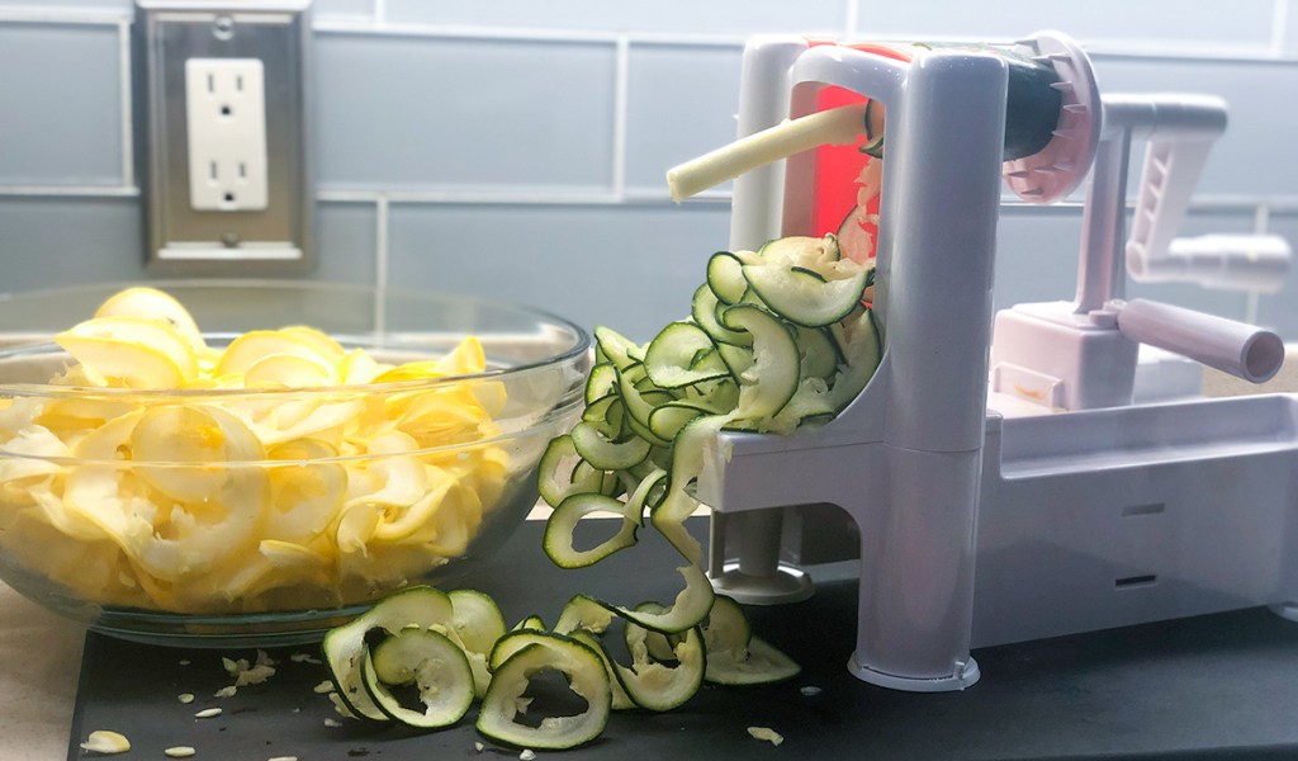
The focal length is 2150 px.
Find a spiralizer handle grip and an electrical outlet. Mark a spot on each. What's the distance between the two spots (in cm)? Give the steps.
Spiralizer handle grip: pixel (1203, 338), depth: about 75.2 cm
Electrical outlet: pixel (226, 133), depth: about 99.0 cm
Gap in the image plane: about 40.0 cm
Depth gap = 99.0 - 75.2 = 23.8 cm
Straight-line distance = sqrt(gap in the image plane^2 + depth gap^2) = sqrt(40.0^2 + 23.8^2) = 46.5 cm
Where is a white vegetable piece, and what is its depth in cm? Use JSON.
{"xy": [766, 149], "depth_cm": 72.3}
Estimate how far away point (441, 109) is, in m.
1.032
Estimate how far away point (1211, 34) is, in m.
1.112
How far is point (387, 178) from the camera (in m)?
1.030
